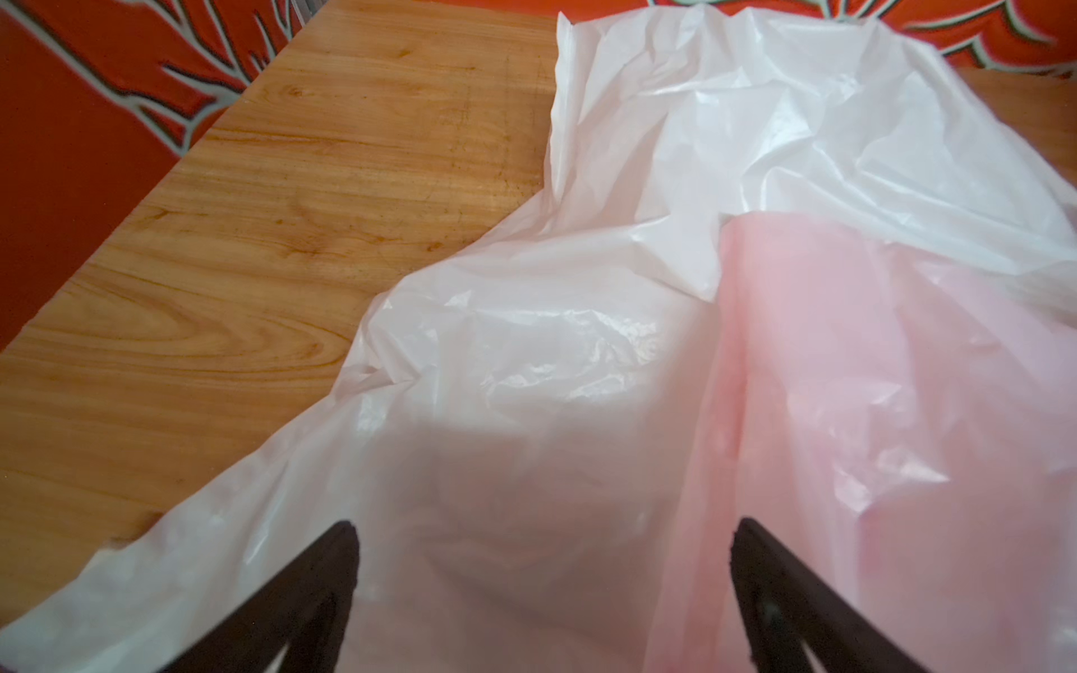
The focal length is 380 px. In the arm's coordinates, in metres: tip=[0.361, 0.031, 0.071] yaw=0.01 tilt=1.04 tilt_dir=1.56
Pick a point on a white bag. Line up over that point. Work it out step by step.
White bag: pixel (495, 440)
Going straight down, the gripper lands at: (541, 553)
Offset right in the image ≈ -0.018 m
Offset up in the image ≈ 0.037 m
Image right, in the arm's axes = (cos(yaw), sin(yaw)) = (cos(0.01), sin(0.01)) = (1.000, 0.010)
Image up, in the arm's axes = (-sin(yaw), cos(yaw)) = (-0.010, 1.000)
Move = offset right × image right + offset up × image up = -0.018 × (1.000, 0.010) + 0.037 × (-0.010, 1.000) = (-0.018, 0.037) m
Goal = tip + move = (0.361, 0.031) + (-0.018, 0.037) = (0.343, 0.068) m
Length of the move = √((-0.018)² + 0.037²) = 0.041 m
Lined up before the move (within 0.02 m)? 0.041 ≥ 0.02, so no
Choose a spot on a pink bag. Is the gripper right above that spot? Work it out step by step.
Pink bag: pixel (888, 419)
Going straight down, the gripper lands at: (541, 553)
Offset right in the image ≈ 0.092 m
Offset up in the image ≈ 0.025 m
Image right, in the arm's axes = (cos(yaw), sin(yaw)) = (cos(0.01), sin(0.01)) = (1.000, 0.010)
Image up, in the arm's axes = (-sin(yaw), cos(yaw)) = (-0.010, 1.000)
Move = offset right × image right + offset up × image up = 0.092 × (1.000, 0.010) + 0.025 × (-0.010, 1.000) = (0.092, 0.026) m
Goal = tip + move = (0.361, 0.031) + (0.092, 0.026) = (0.453, 0.057) m
Length of the move = √(0.092² + 0.026²) = 0.096 m
Lined up (within 0.02 m)? 0.096 ≥ 0.02, so no
